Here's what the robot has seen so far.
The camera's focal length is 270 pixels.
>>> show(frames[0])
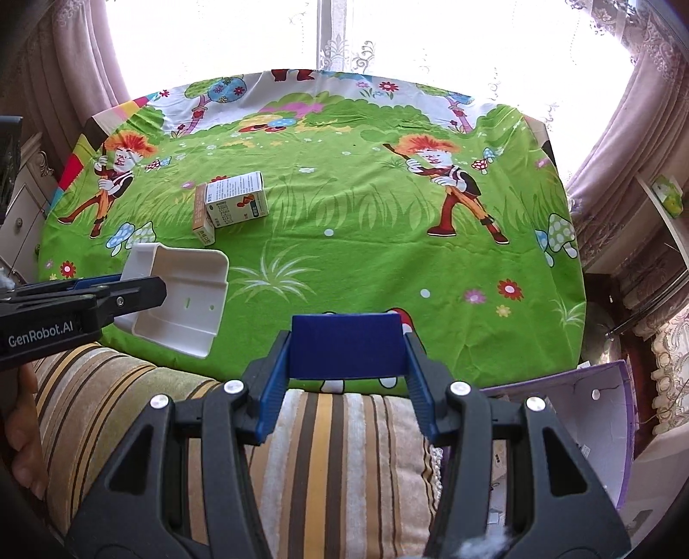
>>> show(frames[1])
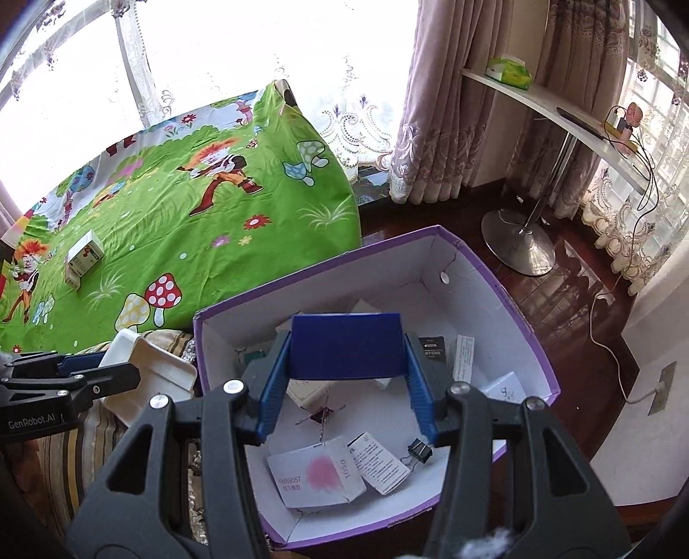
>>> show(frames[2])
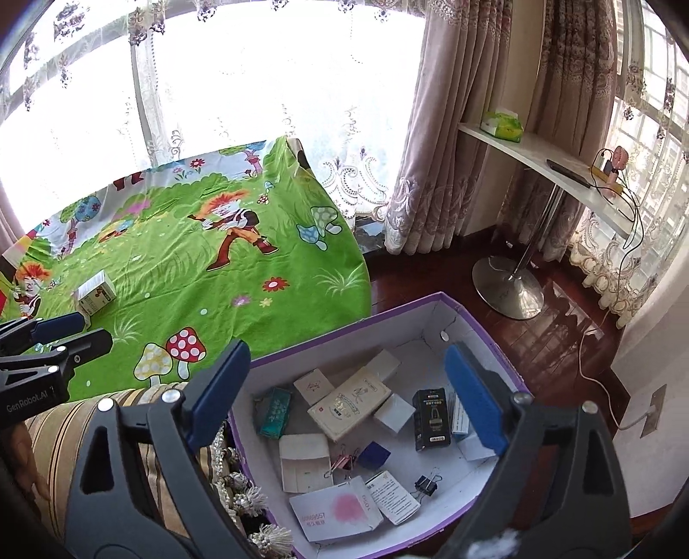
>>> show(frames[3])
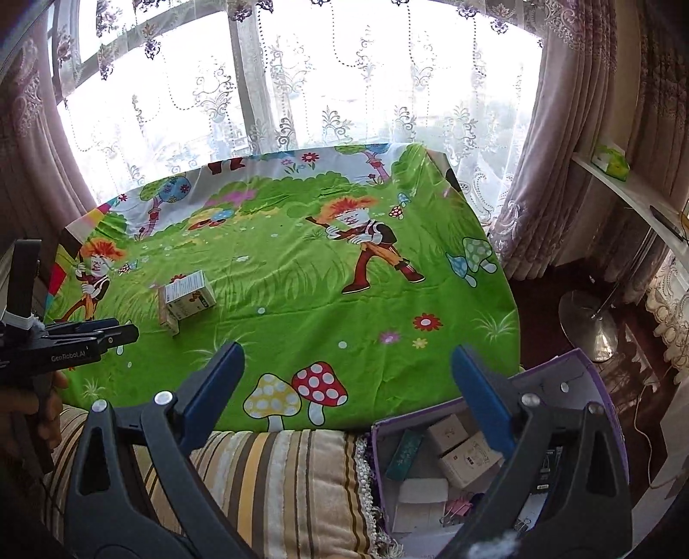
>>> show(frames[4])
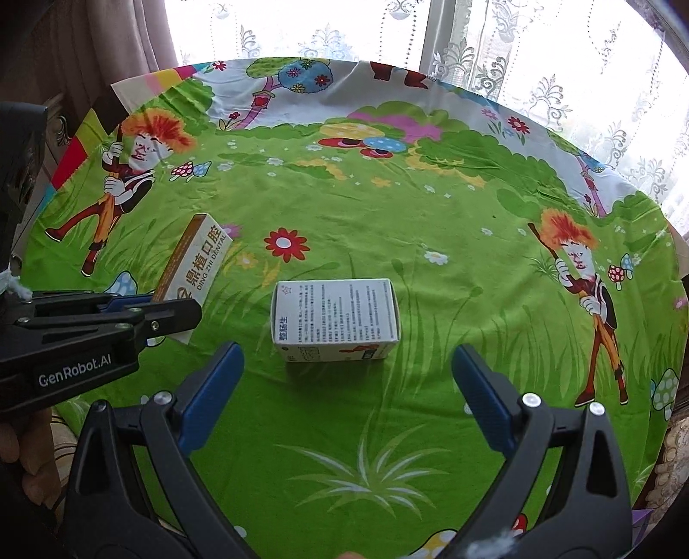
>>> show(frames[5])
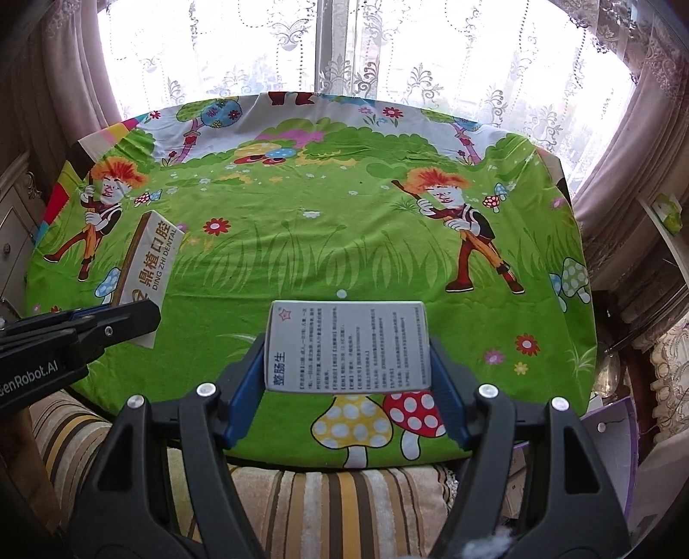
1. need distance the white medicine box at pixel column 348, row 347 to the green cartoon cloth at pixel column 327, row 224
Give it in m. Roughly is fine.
0.24 m
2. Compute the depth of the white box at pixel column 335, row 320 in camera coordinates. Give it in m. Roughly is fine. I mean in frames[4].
0.14 m
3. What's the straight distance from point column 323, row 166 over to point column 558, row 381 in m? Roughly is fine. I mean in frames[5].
0.45 m
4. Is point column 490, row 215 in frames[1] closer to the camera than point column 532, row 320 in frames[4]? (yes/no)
no
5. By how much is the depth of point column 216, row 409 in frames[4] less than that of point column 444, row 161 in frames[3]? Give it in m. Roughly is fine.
0.33 m
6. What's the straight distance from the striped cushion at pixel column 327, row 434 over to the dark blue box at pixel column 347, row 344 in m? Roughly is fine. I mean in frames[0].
0.08 m
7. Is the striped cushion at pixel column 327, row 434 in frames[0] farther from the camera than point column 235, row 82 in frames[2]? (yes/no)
no
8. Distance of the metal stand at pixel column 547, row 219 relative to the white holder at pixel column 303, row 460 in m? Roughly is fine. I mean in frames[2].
1.16 m
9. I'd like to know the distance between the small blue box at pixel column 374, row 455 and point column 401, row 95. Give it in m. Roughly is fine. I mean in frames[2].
1.01 m
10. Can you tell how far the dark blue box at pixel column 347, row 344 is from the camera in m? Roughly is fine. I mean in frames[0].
0.10 m
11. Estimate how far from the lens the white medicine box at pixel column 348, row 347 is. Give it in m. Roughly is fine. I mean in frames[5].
0.10 m
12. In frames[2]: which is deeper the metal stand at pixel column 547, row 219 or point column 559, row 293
point column 559, row 293
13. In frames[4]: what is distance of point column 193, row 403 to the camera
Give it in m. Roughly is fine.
0.07 m
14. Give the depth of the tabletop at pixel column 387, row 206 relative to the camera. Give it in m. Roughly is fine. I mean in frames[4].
0.25 m
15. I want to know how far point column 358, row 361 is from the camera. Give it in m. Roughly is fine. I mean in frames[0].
0.10 m
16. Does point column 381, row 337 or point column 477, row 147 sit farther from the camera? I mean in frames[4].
point column 477, row 147
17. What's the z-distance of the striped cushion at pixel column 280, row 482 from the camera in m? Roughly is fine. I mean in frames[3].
0.15 m
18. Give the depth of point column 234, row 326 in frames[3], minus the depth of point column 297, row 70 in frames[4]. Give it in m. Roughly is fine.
-0.05 m
